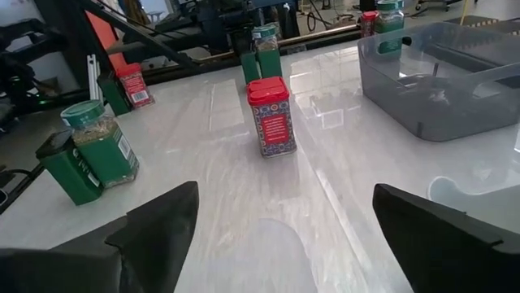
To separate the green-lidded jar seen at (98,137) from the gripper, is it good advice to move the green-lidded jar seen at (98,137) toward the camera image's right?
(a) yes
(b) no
(b)
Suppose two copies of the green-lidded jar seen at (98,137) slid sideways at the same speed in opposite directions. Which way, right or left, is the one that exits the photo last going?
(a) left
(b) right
(b)
